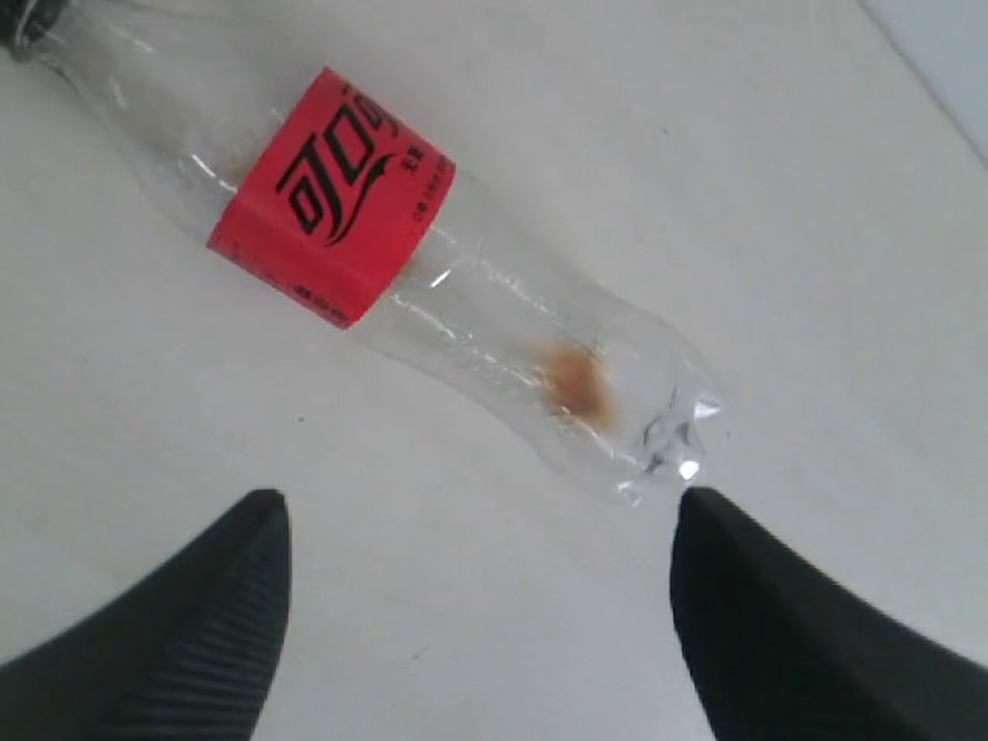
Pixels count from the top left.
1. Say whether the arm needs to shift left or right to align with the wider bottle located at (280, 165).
left
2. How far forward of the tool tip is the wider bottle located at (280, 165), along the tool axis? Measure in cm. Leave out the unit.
9.1
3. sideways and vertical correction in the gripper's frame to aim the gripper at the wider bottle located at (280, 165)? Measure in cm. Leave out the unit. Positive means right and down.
[-5.1, -4.6]
